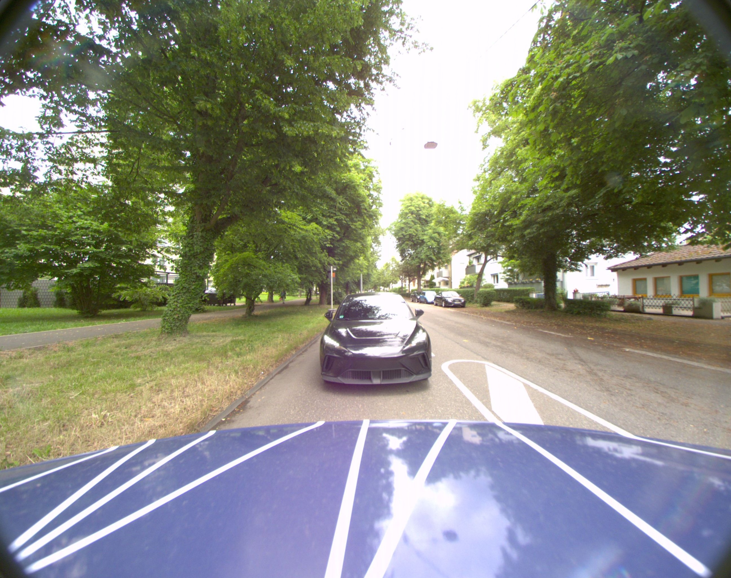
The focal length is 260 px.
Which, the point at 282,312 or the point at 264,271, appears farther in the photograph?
the point at 282,312

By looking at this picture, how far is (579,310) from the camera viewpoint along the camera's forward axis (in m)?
11.8

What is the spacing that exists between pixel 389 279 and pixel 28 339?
7206 centimetres

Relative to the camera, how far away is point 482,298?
20742 millimetres

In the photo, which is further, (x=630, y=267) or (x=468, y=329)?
(x=630, y=267)

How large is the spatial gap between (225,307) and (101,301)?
8749mm

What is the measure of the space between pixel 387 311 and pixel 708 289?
18.2 m

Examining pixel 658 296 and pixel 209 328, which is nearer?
pixel 209 328

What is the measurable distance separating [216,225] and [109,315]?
13452mm

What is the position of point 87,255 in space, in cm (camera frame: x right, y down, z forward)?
(-1201, -154, 1102)

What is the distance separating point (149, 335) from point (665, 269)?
25.1m

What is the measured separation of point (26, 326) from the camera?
963 cm

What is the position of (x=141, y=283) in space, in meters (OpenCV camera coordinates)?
(-13.24, -0.51, 15.06)

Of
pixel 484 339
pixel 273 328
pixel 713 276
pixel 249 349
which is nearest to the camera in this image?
pixel 249 349

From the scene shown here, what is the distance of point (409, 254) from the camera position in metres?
46.3

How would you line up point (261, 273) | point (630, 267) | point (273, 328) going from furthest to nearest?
point (630, 267) → point (261, 273) → point (273, 328)

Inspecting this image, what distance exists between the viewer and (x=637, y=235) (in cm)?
1042

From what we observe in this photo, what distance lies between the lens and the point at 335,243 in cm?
1701

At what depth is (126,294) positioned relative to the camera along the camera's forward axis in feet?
53.1

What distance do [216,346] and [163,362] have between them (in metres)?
1.61

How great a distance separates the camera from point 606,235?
1211 centimetres

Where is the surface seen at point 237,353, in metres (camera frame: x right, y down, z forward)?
(-2.99, 1.43, 5.93)

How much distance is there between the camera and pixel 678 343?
7.40 metres
